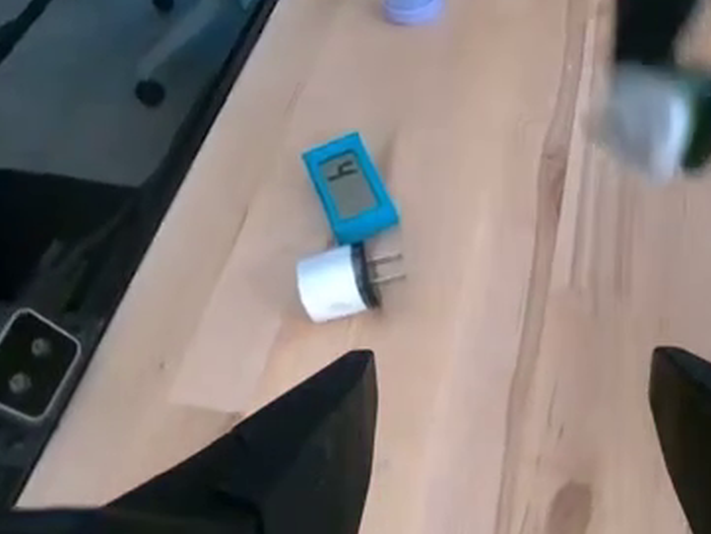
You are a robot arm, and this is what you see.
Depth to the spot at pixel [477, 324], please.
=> 0.310 m
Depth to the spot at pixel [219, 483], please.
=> 0.065 m
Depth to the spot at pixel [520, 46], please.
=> 0.403 m
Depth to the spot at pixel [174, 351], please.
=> 0.347 m
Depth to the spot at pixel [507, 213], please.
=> 0.338 m
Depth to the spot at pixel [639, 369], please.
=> 0.276 m
